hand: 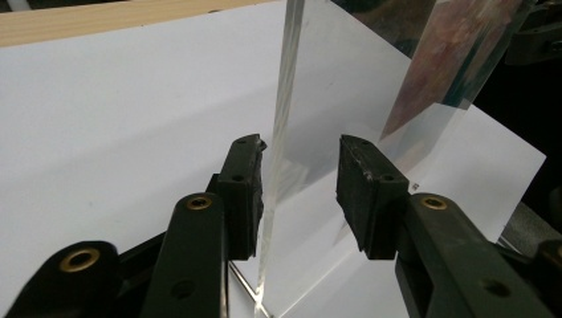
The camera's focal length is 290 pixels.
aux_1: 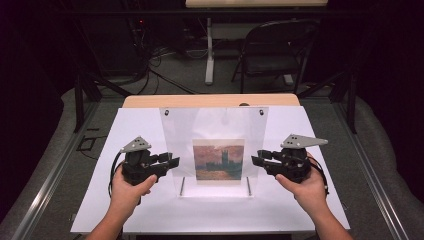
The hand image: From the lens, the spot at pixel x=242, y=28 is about 45.8 cm away.
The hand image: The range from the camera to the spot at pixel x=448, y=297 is 5.2 cm.
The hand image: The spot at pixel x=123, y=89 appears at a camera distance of 32.1 cm.
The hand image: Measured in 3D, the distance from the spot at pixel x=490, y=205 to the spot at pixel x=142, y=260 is 42.3 cm.
